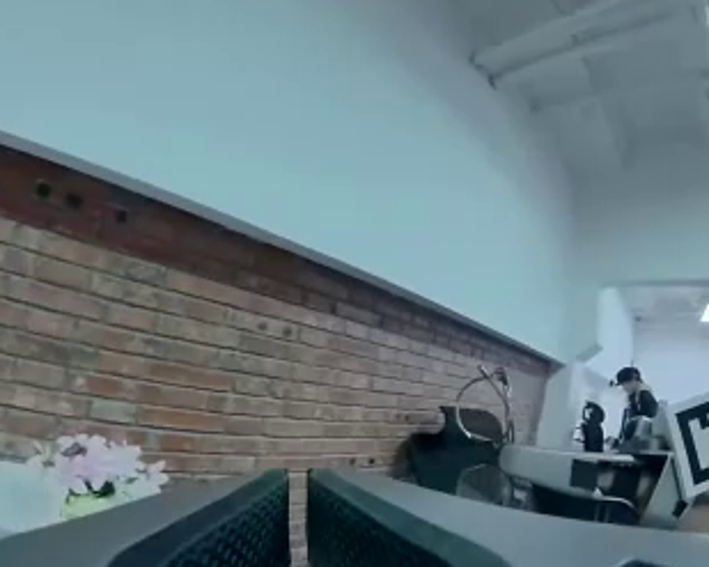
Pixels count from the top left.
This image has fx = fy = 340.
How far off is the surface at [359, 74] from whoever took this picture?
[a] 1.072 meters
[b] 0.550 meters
a
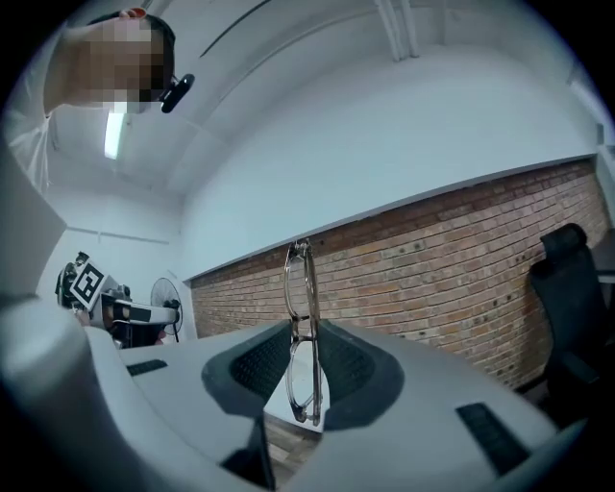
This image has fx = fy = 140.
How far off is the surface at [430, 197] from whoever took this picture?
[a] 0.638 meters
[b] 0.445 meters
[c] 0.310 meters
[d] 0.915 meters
a
